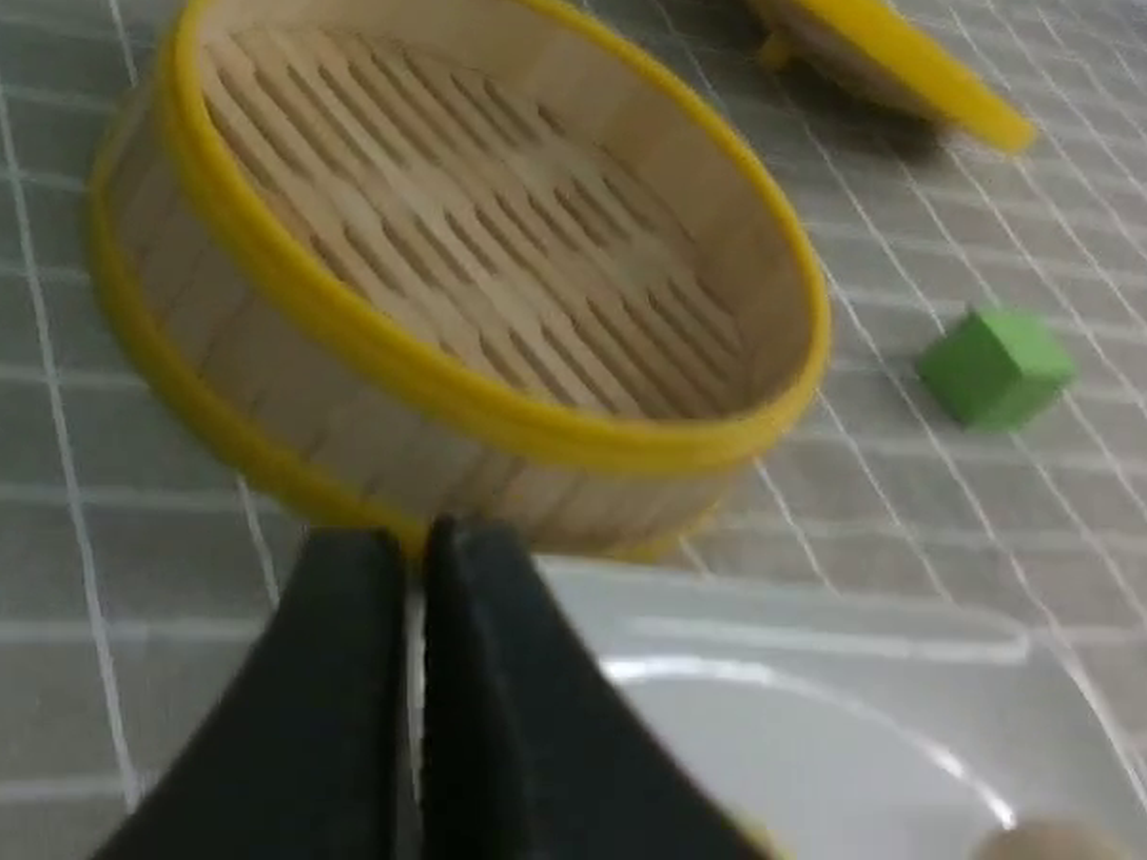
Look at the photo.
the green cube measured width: 1.8 inches
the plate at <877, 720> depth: 18.1 inches
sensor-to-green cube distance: 22.7 inches
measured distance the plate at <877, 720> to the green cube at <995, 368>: 6.3 inches
